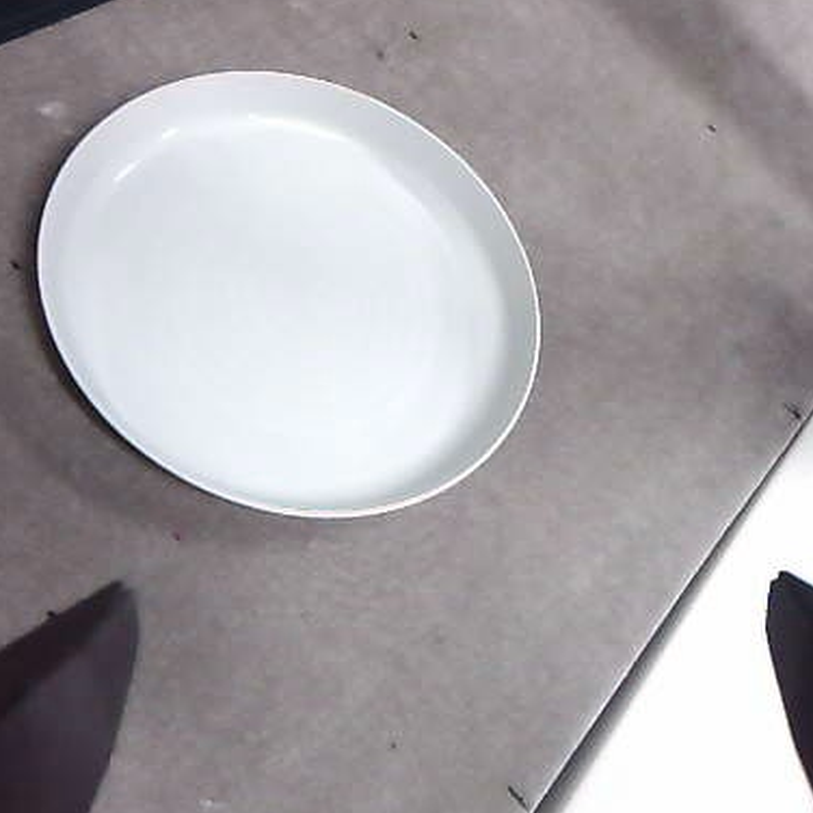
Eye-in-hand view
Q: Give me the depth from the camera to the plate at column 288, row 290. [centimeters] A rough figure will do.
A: Roughly 37 cm.
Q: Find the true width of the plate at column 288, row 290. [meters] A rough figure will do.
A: 0.19 m or so.
